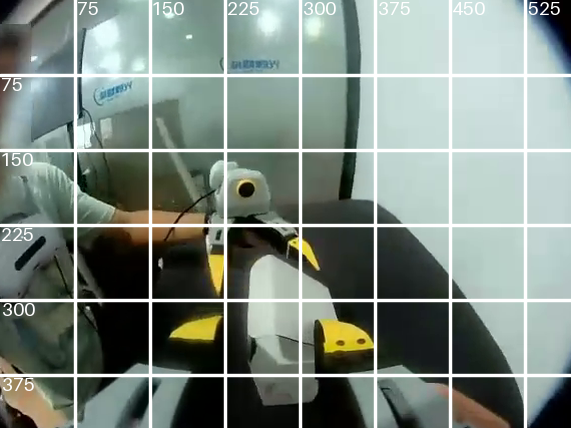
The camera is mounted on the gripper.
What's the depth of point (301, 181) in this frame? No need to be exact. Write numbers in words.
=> Nine hundred eighty-six millimetres.
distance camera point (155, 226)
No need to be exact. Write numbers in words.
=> Three hundred eighty-eight millimetres.
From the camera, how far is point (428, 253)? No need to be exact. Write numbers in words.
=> Four hundred eighty-four millimetres.
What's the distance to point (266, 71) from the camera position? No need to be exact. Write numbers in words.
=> Seven hundred seventeen millimetres.
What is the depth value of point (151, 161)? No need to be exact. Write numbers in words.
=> Eight hundred twenty-four millimetres.
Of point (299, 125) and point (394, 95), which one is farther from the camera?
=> Point (299, 125).
